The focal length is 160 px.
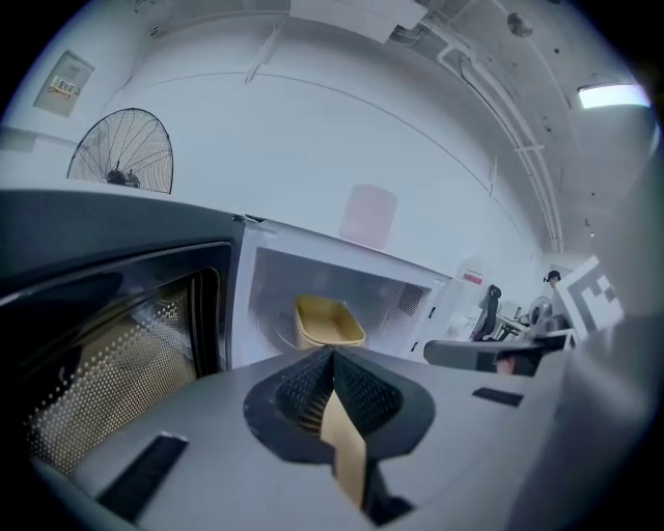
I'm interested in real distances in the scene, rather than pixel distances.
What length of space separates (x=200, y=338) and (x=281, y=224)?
14.1cm

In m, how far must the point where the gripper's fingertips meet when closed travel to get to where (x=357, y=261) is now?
0.108

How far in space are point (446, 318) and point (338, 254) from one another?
0.250 m

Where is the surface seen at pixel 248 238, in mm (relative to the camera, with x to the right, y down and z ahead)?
(-89, -30, 154)

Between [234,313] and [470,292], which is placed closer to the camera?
[234,313]

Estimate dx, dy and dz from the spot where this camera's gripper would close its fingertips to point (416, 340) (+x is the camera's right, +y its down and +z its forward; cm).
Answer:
(17.0, 10.4, 17.9)

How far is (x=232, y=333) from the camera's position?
167 millimetres

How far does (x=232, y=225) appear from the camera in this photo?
115mm

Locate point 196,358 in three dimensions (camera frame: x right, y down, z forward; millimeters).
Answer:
(-135, 92, 113)

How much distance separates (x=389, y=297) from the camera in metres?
0.356

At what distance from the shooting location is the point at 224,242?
0.353ft

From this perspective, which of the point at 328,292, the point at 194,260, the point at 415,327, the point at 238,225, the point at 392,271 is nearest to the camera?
the point at 194,260

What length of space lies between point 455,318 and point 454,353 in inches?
7.72

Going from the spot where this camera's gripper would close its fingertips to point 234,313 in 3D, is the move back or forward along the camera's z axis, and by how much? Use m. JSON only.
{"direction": "forward", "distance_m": 0.055}

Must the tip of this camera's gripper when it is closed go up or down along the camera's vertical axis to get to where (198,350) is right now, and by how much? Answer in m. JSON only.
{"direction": "down", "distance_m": 0.028}

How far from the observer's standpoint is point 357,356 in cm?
8.8

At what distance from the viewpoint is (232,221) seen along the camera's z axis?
0.113 metres

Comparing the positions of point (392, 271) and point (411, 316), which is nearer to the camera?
point (392, 271)

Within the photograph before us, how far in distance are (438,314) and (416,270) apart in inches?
4.71

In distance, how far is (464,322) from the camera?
24.9cm

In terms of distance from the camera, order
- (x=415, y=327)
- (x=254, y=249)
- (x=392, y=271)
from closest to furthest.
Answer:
1. (x=254, y=249)
2. (x=392, y=271)
3. (x=415, y=327)

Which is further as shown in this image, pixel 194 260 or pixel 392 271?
pixel 392 271

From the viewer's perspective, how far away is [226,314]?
140 mm

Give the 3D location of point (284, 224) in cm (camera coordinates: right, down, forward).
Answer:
(-5.1, -4.5, 16.1)

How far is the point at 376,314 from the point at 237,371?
0.366 metres

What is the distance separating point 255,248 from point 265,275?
282 mm

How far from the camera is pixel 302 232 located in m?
0.169
